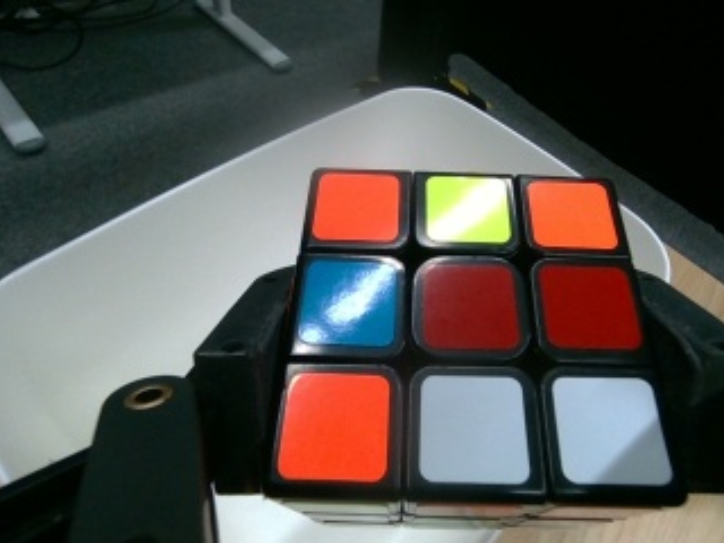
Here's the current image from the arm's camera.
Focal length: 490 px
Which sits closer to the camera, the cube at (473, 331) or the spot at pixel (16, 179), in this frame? the cube at (473, 331)
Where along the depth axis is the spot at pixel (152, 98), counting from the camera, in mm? 1481 mm
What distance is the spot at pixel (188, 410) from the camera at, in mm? 66 mm
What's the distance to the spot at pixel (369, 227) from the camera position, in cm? 9.2 cm
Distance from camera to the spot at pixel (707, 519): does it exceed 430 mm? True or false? false
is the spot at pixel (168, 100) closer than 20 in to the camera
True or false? false
